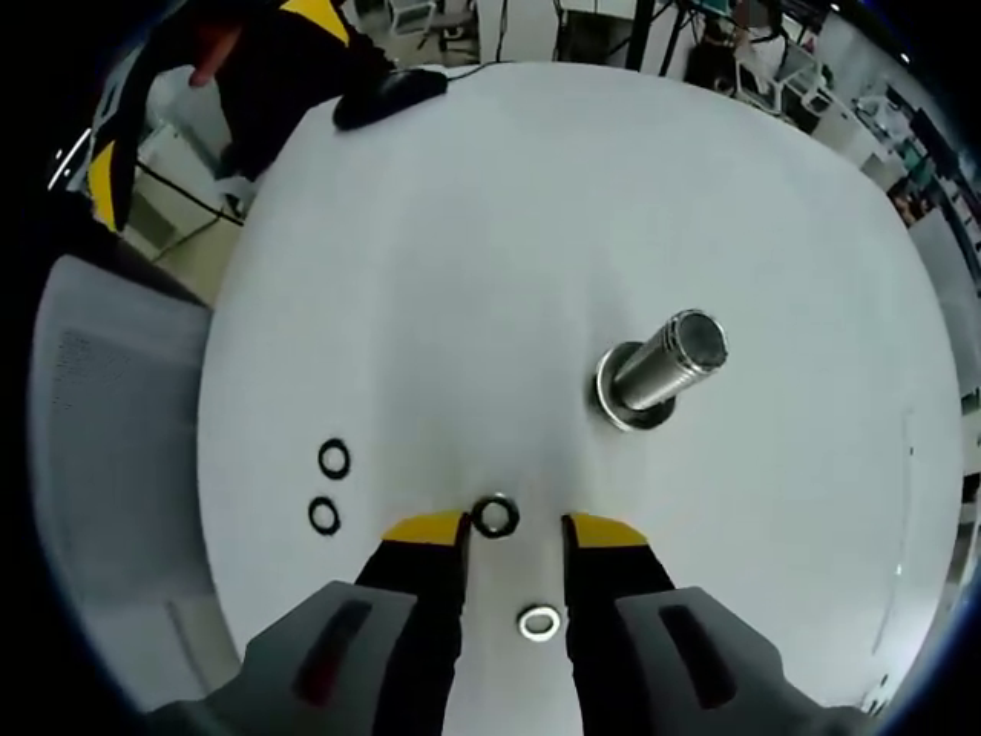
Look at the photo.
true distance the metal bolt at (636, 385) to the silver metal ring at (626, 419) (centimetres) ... 2
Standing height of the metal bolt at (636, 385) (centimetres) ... 7
